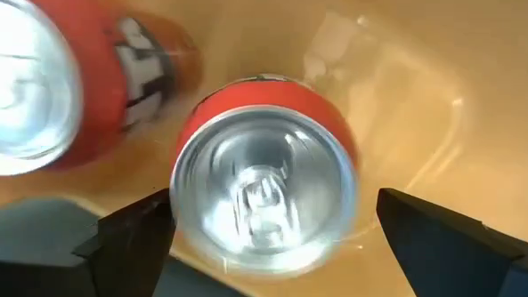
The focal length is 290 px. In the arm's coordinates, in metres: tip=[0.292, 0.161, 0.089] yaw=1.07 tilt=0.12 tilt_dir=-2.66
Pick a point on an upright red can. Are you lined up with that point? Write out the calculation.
Upright red can: at (264, 194)
Spot straight below the gripper: (283, 202)
Offset right in the picture ≈ -0.005 m
Offset up in the picture ≈ 0.015 m
Picture right, in the arm's axes = (cos(yaw), sin(yaw)) = (cos(1.07), sin(1.07)) = (0.480, 0.877)
Picture up, in the arm's axes = (-sin(yaw), cos(yaw)) = (-0.877, 0.480)
Move = offset right * picture right + offset up * picture up = -0.005 * (0.480, 0.877) + 0.015 * (-0.877, 0.480) = (-0.016, 0.003) m
Target = tip + move = (0.292, 0.161) + (-0.016, 0.003) = (0.276, 0.164) m
Distance to move = sqrt((-0.016)^2 + 0.003^2) = 0.016 m
Lined up (within 0.02 m)? 0.016 < 0.02, so yes
